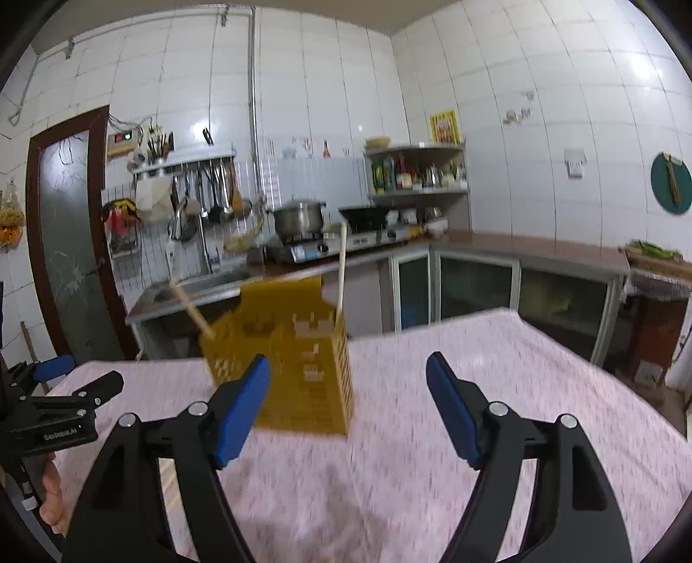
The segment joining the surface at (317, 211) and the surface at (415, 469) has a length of 3.9 ft.
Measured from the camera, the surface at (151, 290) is 3.4 ft away.
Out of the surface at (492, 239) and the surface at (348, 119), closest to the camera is the surface at (492, 239).
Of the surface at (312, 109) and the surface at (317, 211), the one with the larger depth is the surface at (312, 109).
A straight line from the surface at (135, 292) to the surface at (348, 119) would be 5.9 ft long.
